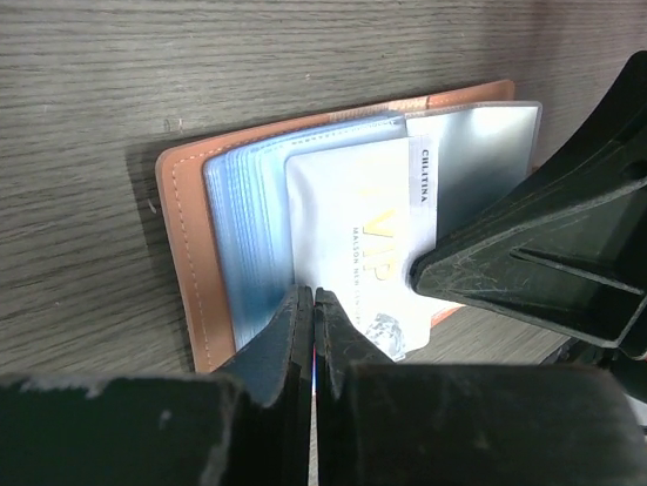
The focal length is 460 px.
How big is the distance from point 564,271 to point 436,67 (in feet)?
0.296

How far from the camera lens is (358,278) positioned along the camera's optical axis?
16.1 centimetres

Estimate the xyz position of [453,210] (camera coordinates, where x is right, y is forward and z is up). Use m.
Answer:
(0.053, 0.188, 0.013)

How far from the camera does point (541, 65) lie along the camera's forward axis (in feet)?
0.729

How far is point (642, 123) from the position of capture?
158 mm

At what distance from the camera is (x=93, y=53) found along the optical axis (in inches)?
4.06

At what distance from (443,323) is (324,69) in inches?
5.54

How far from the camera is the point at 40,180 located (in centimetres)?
10.3

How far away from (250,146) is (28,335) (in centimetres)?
7.3

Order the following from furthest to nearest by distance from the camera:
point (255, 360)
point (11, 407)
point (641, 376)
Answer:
point (641, 376)
point (255, 360)
point (11, 407)

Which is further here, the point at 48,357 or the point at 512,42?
the point at 512,42

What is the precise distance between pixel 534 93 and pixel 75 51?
20.4 cm

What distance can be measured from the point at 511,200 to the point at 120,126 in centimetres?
13.1

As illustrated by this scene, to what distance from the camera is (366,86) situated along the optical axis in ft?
0.513

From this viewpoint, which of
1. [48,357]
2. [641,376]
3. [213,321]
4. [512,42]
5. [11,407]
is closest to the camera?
[11,407]

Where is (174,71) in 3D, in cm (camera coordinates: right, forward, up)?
(-3.8, 11.5, 4.3)

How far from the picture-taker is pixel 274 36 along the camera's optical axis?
0.130m

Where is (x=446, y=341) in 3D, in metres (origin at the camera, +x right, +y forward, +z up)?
(0.063, 0.237, -0.051)

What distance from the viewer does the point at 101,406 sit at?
3.2 centimetres

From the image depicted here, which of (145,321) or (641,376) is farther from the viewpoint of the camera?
(641,376)

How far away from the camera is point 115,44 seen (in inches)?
4.15

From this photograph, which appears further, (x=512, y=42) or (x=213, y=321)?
(x=512, y=42)

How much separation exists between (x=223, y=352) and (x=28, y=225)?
0.067 metres
